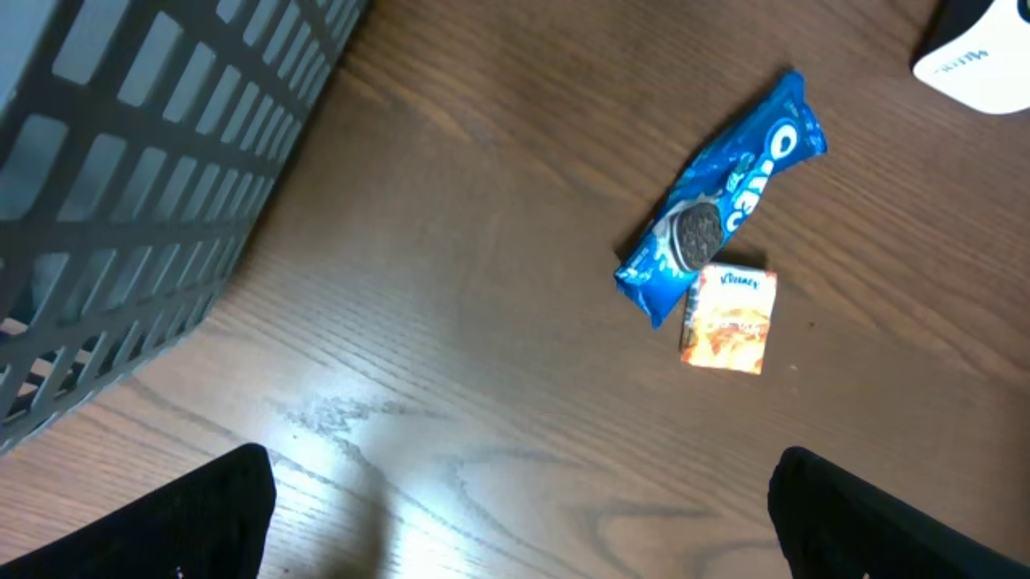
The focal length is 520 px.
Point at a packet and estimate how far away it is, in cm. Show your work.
Pixel: (774, 139)
Edge pixels: (627, 294), (807, 106)
Size in pixels = √((807 - 627)² + (294 - 106)²) = 260 px
True size ≈ 17.7 cm
Distance = focal length × true size / size in pixels = 520 × 17.7 / 260 = 35.4 cm
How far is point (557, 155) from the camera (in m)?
0.365
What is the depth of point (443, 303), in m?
0.365
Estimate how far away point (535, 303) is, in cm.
37.3
